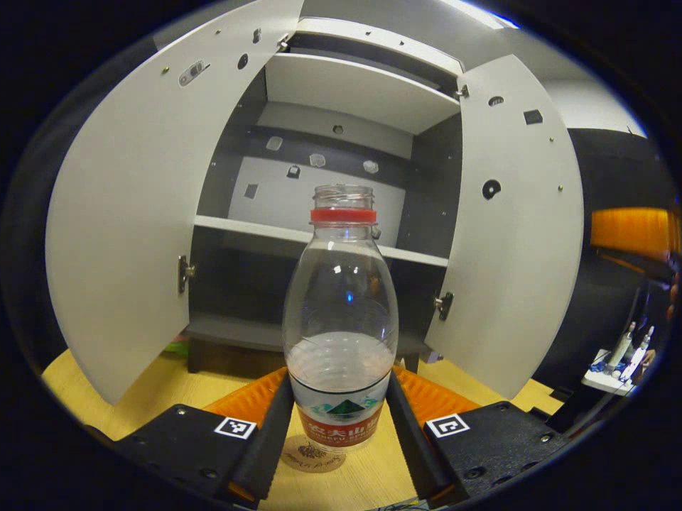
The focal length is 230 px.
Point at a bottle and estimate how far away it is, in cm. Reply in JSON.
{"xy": [339, 321], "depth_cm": 8.9}
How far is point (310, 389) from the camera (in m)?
0.091
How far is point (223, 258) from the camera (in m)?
0.524
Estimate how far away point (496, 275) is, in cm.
30.1
